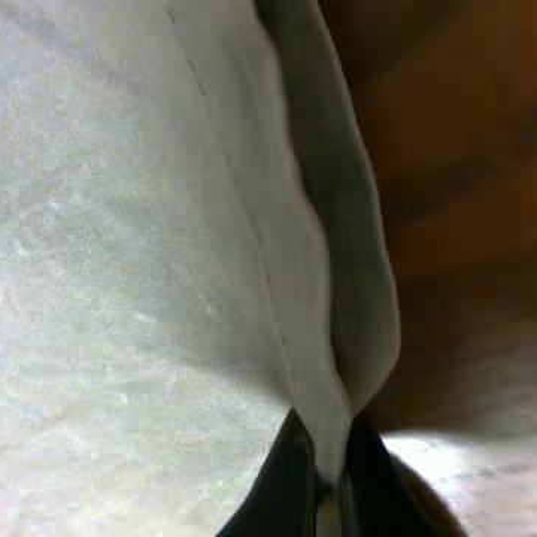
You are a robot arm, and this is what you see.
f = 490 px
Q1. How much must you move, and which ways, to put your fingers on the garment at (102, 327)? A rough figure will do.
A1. left by 0.05 m, up by 0.02 m, forward by 0.01 m

